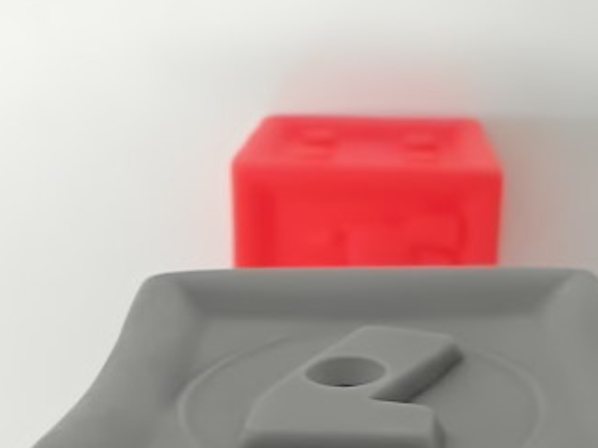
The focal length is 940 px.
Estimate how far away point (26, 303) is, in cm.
24.6
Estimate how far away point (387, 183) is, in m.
0.186
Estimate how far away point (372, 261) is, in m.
0.191
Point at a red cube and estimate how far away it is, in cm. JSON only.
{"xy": [333, 190], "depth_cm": 18.7}
